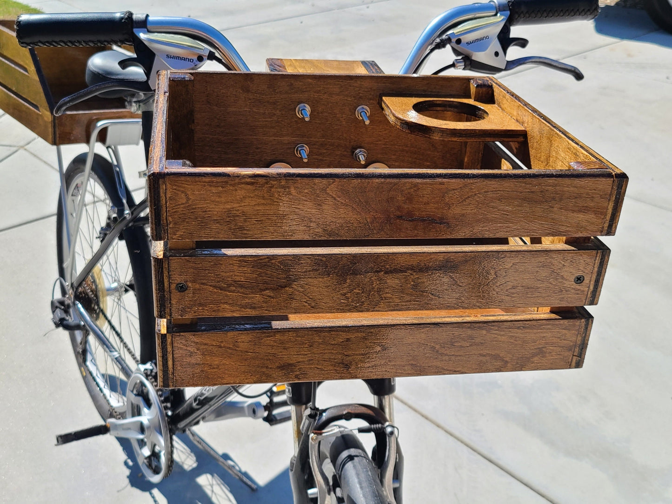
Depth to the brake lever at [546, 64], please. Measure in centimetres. 103.9 centimetres
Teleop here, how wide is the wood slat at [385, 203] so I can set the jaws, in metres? 0.054 metres
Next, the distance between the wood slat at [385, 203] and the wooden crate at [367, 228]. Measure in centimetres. 2.5 centimetres
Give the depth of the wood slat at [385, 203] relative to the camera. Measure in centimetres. 78.5 centimetres
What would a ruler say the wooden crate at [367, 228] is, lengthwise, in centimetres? 38.5 centimetres
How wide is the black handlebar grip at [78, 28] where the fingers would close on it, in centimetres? 3.3 centimetres
